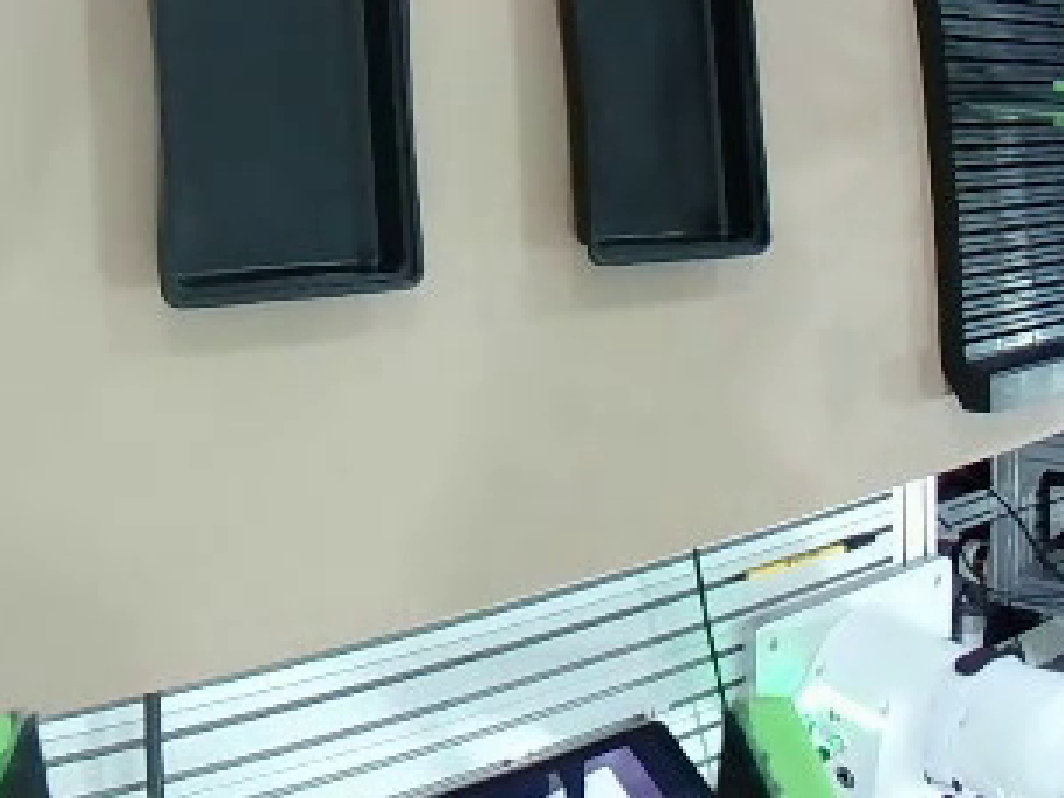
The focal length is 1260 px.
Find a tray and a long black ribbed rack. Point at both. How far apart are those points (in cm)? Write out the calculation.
Tray: pixel (285, 82), depth ≈ 63.8 cm
Long black ribbed rack: pixel (1023, 344), depth ≈ 88.3 cm
Offset in the image plane ≈ 55.8 cm
Depth offset = 88.3 - 63.8 = 24.5 cm
Straight-line distance = √(offset in the image plane² + depth offset²) = √(55.8² + 24.5²) = 60.9 cm
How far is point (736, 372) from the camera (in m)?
0.78
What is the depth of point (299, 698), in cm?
81.1
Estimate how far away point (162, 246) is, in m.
0.59
